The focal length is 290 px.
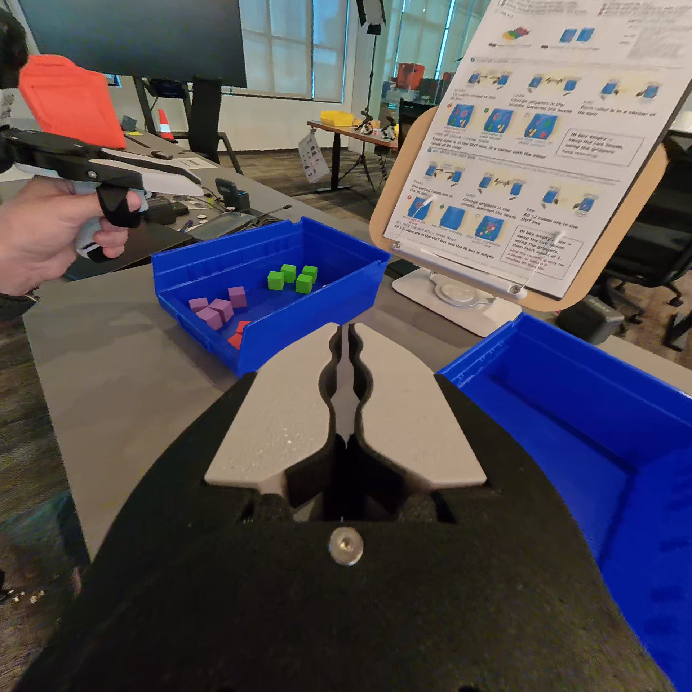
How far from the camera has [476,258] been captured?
436 millimetres

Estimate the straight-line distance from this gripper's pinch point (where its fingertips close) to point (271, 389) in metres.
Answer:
0.064

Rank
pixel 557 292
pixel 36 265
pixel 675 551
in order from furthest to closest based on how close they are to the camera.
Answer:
pixel 557 292 > pixel 36 265 > pixel 675 551

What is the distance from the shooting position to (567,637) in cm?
4.1

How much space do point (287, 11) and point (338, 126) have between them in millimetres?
3168

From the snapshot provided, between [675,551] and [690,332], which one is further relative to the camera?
[690,332]

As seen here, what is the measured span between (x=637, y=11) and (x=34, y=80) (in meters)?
1.899

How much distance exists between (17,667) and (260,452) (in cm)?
37.1

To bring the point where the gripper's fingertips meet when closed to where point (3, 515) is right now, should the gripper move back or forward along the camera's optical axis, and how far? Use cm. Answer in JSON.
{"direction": "forward", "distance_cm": 69.8}

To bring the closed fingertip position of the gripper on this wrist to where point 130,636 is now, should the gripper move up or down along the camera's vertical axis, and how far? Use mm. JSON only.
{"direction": "down", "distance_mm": 48}

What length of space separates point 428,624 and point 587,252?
1.571 ft

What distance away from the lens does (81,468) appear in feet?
0.920

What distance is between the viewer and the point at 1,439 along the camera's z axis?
100.2 cm

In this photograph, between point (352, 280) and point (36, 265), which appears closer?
point (36, 265)

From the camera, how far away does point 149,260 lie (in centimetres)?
62.0

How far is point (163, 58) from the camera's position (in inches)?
104.11

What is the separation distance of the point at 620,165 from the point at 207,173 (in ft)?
4.448

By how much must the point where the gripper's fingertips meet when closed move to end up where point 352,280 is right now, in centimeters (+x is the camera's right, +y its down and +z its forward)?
(1.0, -8.6, 27.4)

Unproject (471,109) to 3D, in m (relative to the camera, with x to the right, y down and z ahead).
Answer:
(0.190, -0.358, 0.438)

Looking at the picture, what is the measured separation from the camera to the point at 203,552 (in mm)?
49

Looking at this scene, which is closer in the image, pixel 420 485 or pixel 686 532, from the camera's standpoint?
pixel 420 485

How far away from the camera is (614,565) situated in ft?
0.821

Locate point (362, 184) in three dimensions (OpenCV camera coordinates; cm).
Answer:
(23.4, -225.9, 405.7)

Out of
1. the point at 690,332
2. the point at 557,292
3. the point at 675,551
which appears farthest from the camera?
the point at 690,332

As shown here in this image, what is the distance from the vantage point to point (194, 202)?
36.68 inches

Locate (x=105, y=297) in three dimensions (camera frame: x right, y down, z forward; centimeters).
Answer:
(-39.9, -8.1, 48.2)

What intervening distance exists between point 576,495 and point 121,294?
27.33 inches
